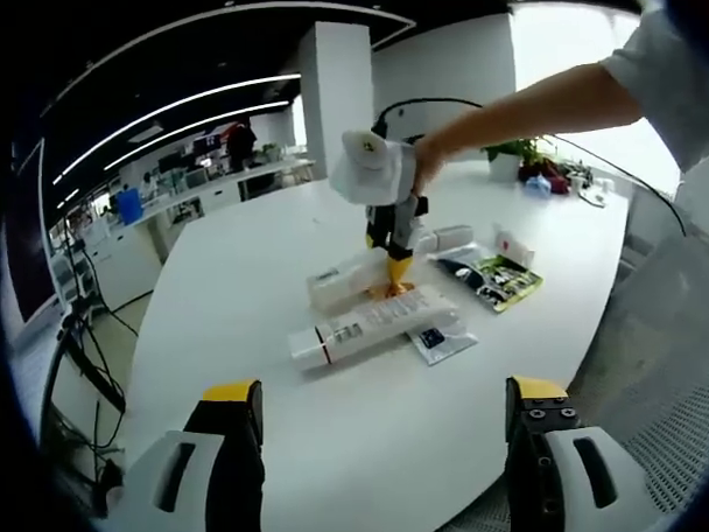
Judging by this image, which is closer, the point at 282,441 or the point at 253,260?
the point at 282,441

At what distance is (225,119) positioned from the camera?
4.229 m

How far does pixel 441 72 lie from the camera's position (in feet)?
6.876

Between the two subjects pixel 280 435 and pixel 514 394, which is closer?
pixel 514 394

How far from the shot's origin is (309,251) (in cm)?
47.1

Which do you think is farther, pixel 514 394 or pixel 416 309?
pixel 416 309

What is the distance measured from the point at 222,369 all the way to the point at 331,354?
14.0 cm

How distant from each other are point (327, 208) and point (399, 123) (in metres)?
2.866

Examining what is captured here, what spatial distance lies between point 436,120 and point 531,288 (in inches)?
113.23

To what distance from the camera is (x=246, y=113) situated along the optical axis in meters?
4.376

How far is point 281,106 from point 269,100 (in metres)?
0.324

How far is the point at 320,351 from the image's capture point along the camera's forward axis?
226 mm

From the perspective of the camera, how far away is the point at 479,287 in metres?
0.305

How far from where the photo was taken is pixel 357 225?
553 millimetres

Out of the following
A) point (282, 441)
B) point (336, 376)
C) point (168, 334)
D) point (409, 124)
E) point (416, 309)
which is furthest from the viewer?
point (409, 124)

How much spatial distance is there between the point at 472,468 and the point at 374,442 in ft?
0.270

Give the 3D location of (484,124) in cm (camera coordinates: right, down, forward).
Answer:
(12.8, -14.8, 19.7)

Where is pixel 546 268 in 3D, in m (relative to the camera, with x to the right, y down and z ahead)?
(0.319, 0.001, 0.323)

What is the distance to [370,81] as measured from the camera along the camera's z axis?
234.3 centimetres

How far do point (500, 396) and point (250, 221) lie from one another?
30.25 inches

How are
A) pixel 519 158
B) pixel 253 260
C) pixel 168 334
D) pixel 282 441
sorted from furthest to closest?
pixel 519 158, pixel 253 260, pixel 168 334, pixel 282 441

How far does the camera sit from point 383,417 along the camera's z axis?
0.593 ft

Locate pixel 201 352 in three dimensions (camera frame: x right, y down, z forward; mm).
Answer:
(-205, 110, 265)
